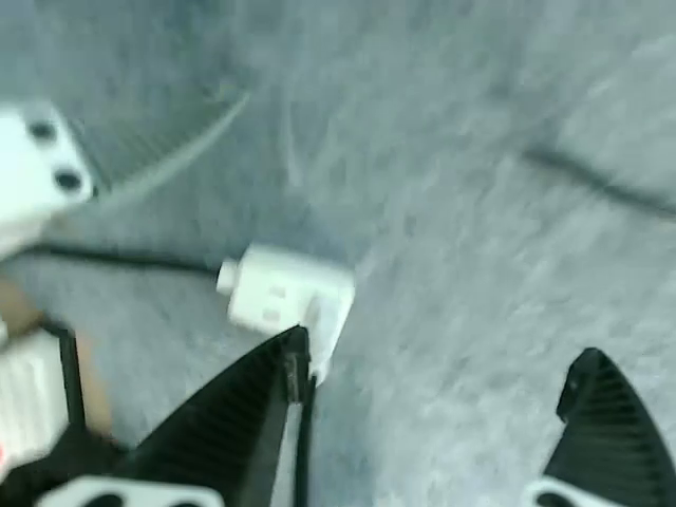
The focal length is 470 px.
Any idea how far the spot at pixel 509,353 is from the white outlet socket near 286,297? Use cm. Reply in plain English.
That's roughly 11.2 cm.
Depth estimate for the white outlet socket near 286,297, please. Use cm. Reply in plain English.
The camera is 19.3 cm from the white outlet socket near 286,297.
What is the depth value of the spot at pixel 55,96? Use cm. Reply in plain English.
About 17.5 cm.
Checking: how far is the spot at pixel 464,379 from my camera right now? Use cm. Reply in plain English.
23.5 cm or so.
